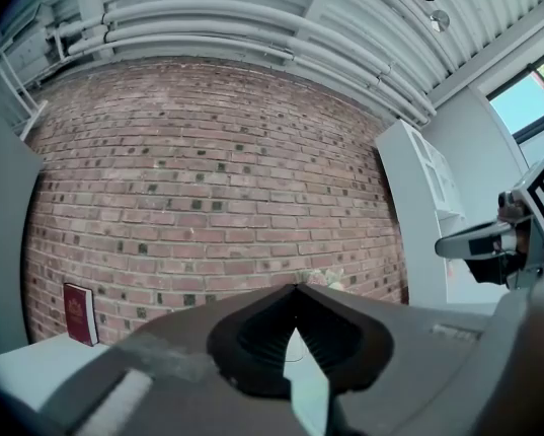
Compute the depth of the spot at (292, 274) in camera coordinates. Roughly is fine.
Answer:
~605 mm
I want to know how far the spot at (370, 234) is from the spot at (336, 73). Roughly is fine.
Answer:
~1361 mm
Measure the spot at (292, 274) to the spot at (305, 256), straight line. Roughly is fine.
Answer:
~96 mm
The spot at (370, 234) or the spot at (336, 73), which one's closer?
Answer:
the spot at (370, 234)
